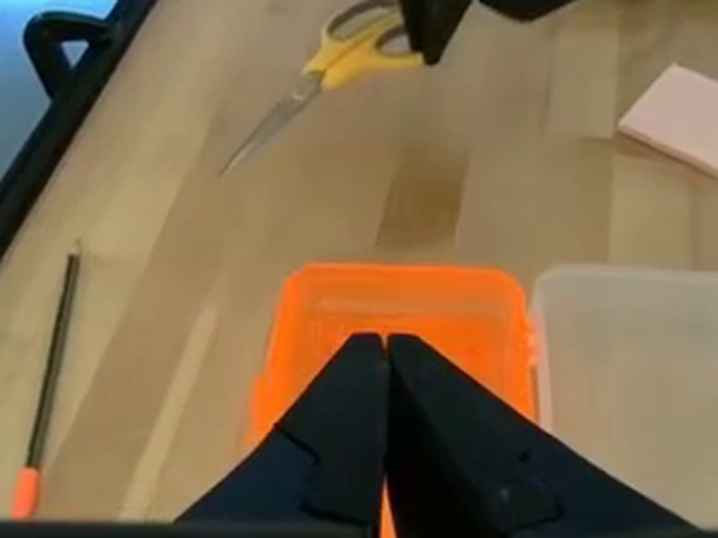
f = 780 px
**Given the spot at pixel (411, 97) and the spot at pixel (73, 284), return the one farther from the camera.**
The spot at pixel (411, 97).

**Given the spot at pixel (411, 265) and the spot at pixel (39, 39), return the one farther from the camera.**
The spot at pixel (39, 39).

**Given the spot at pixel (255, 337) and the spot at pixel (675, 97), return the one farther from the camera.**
The spot at pixel (675, 97).

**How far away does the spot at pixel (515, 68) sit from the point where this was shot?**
57.9 cm.

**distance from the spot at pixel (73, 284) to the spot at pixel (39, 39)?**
23.8 cm.

